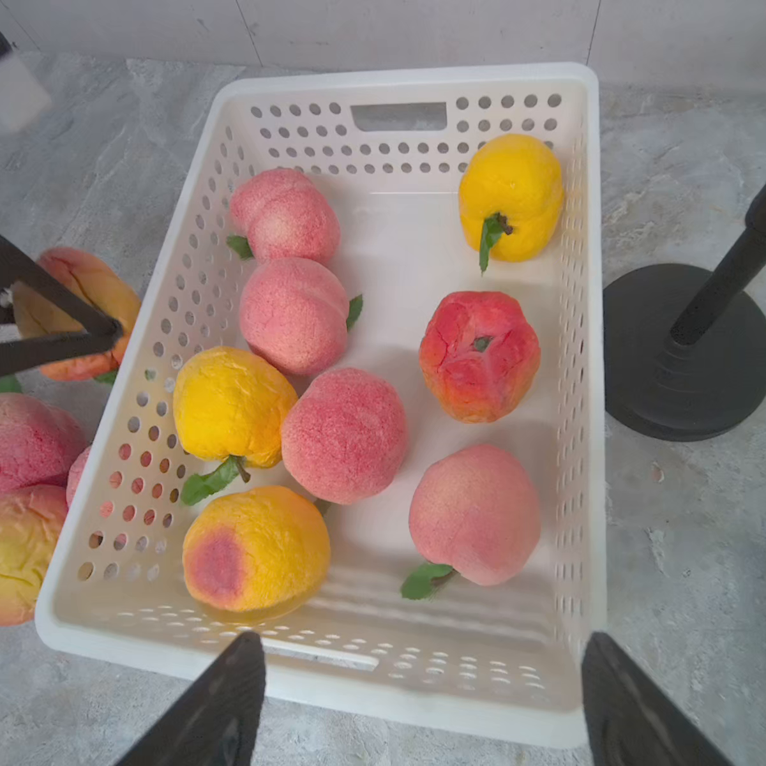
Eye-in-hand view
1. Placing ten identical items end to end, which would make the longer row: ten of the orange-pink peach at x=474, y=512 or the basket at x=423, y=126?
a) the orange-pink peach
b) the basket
b
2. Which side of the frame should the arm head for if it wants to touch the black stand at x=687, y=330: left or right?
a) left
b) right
b
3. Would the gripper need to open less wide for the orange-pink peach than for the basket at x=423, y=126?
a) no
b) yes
b
